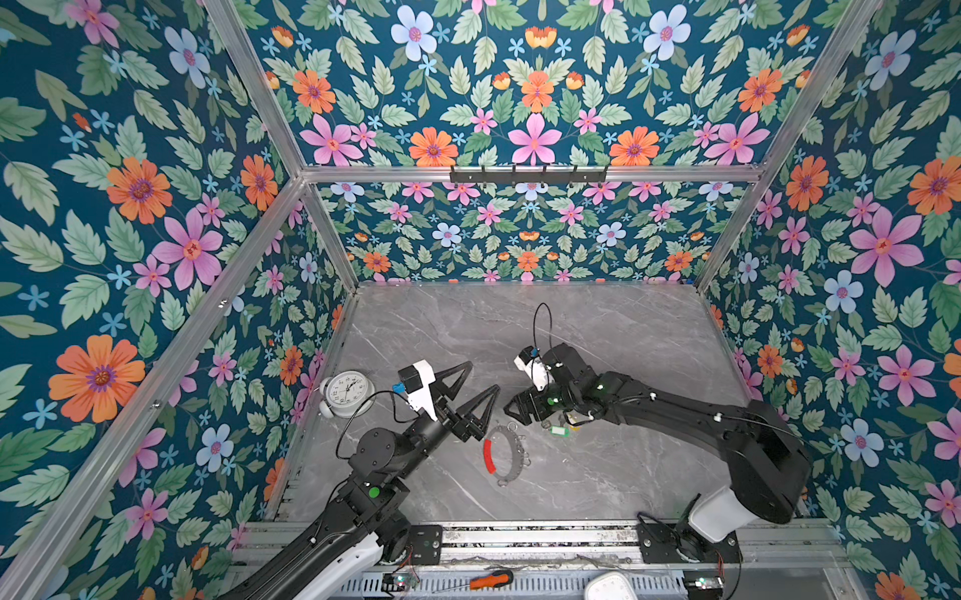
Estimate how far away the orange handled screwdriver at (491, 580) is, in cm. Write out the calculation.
Edge pixels: (469, 586), (513, 574)
Real size ≈ 8.9 cm
Size in pixels = sqrt((513 - 469)^2 + (586 - 574)^2) = 46 px
Focal length ≈ 370 px
Distance = focal length * real size / size in pixels = 370 * 8.9 / 46 = 71.6 cm
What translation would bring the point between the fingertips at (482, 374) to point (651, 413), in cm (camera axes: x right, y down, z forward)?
26.1, 4.6, -8.0
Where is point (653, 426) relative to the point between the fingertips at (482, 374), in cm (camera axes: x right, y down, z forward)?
27.0, 7.0, -6.7
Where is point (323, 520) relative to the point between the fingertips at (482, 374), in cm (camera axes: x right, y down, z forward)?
-21.7, 18.9, -11.5
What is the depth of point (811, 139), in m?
0.831
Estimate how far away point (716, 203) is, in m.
1.036
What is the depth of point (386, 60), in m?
0.765
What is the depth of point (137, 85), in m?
0.562
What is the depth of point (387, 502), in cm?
55.1
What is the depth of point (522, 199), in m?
1.032
